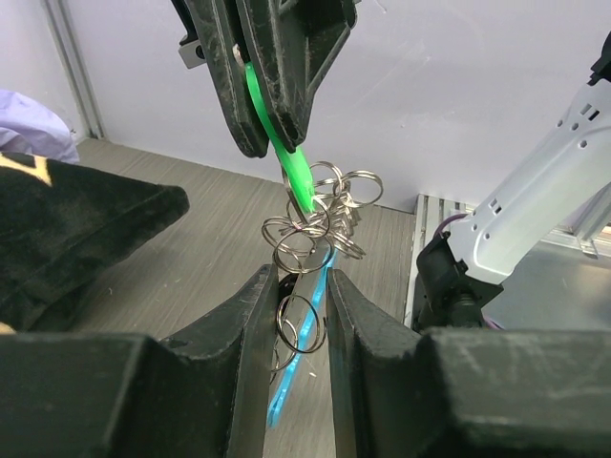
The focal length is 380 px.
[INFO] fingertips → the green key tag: 6 cm.
